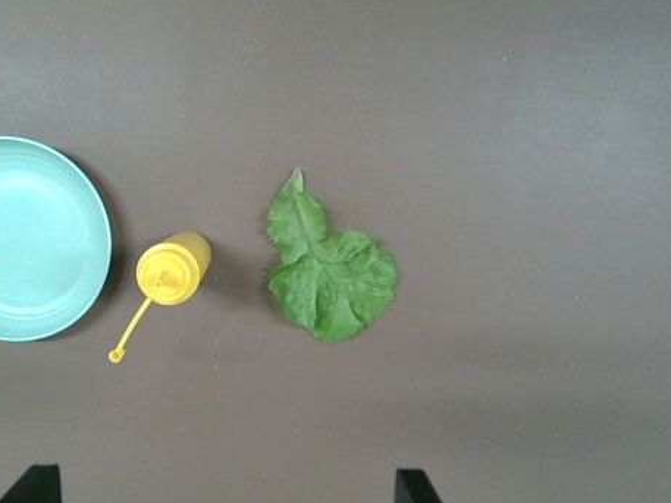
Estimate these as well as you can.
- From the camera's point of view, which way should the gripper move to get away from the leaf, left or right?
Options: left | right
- left
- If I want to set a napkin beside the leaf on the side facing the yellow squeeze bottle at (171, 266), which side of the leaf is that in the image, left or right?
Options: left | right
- left
